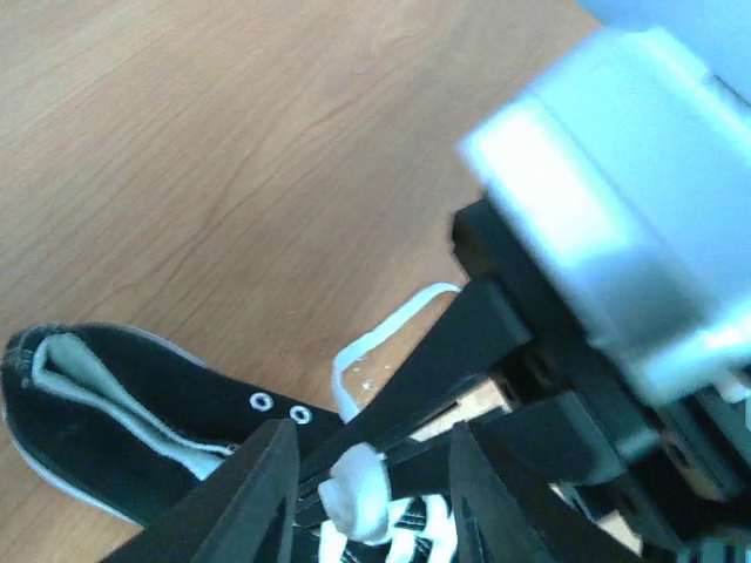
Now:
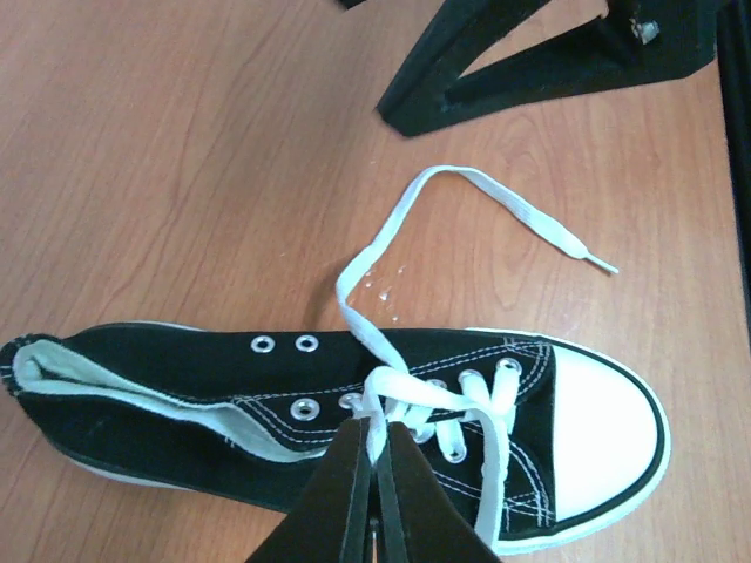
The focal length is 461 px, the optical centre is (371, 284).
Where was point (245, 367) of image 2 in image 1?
[238, 418]
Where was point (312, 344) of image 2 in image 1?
[305, 417]
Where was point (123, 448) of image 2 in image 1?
[87, 459]
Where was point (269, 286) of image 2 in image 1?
[268, 337]
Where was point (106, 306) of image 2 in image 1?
[106, 298]
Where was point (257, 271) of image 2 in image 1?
[262, 319]
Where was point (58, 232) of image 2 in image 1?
[85, 206]
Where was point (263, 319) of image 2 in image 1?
[252, 367]
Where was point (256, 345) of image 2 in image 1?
[255, 400]
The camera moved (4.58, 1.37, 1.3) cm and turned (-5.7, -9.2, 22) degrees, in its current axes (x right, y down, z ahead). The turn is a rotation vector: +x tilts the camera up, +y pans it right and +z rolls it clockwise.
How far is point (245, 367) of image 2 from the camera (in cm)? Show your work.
Match in image 1: (238, 418)
Lens distortion: small
Without the rotation = (238, 418) rotated by (5.7, 9.2, -22) degrees = (364, 392)
Disparity in x = 364 - 245 = 119 px
Pixels from centre = 364 - 371 = -7 px
Depth = (focal length × move right - pixels from centre × move ahead) / disparity = (461 × 4.58 - (-7) × 1.3) / 119 = (2111.38 - (-9.1)) / 119 = 2120.48 / 119 = 17.8 cm
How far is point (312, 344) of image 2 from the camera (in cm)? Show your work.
Match in image 1: (305, 417)
Lens distortion: small
Without the rotation = (305, 417) rotated by (5.7, 9.2, -22) degrees = (423, 370)
Disparity in x = 423 - 312 = 111 px
Pixels from centre = 423 - 371 = 52 px
Depth = (focal length × move right - pixels from centre × move ahead) / disparity = (461 × 4.58 - 52 × 1.3) / 111 = (2111.38 - 67.6) / 111 = 2043.78 / 111 = 18.4 cm
